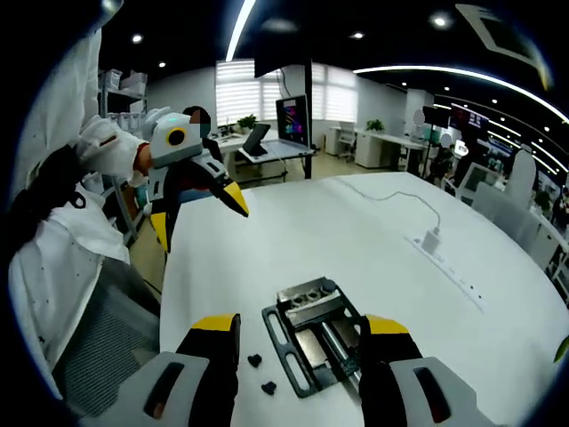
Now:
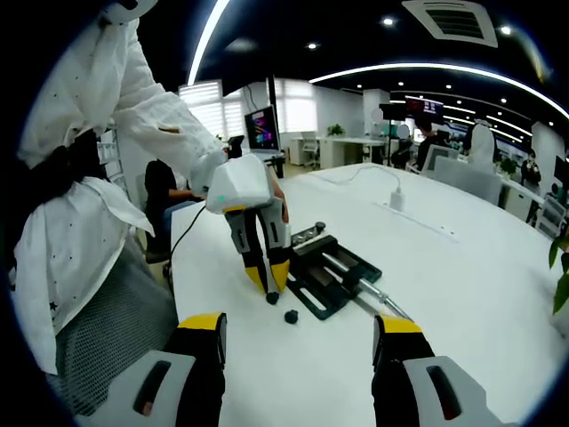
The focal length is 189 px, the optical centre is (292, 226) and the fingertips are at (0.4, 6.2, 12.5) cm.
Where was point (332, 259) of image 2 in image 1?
[331, 334]
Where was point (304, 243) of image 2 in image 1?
[301, 307]
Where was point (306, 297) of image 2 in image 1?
[290, 369]
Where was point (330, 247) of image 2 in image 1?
[333, 315]
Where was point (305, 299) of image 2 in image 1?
[289, 370]
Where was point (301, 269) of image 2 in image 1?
[293, 335]
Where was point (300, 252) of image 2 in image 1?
[293, 318]
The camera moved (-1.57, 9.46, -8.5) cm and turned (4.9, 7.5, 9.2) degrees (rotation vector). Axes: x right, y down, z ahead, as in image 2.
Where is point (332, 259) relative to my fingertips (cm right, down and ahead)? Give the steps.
Match in image 1: (331, 334)
Lens distortion: too large to triangulate
Estimated depth ≈ 28.1 cm
Right of the camera ≈ 6.2 cm
Down from the camera ≈ 5.0 cm
Offset = (right, down, depth) - fingertips = (6.2, 5.0, 28.1) - (0.4, 6.2, 12.5) = (5.8, -1.2, 15.6) cm
If I closed now, would that point be between the fingertips? no
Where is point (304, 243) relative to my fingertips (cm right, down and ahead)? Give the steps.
Match in image 1: (301, 307)
Lens distortion: small
Without the rotation = (301, 307) rotated by (-4.9, -7.5, -9.2) degrees = (291, 326)
Parallax in y = 326 - 243 = 83 px
Pixels from centre = 326 - 226 = 100 px
Depth = (focal length * move down - pixels from centre * move ahead) / parallax = (189 * 9.46 - 100 * (-8.5)) / 83 = (1787.94 - (-850)) / 83 = 2637.94 / 83 = 31.8 cm
Right of the camera = (x - centre x) * depth / focal length = (304 - 292) * 31.8 / 189 = 2.0 cm
Down from the camera = (y - centre y) * depth / focal length = (243 - 226) * 31.8 / 189 = 2.9 cm
Offset = (right, down, depth) - fingertips = (2.0, 2.9, 31.8) - (0.4, 6.2, 12.5) = (1.6, -3.3, 19.3) cm
If I closed now, would that point be between the fingertips? no
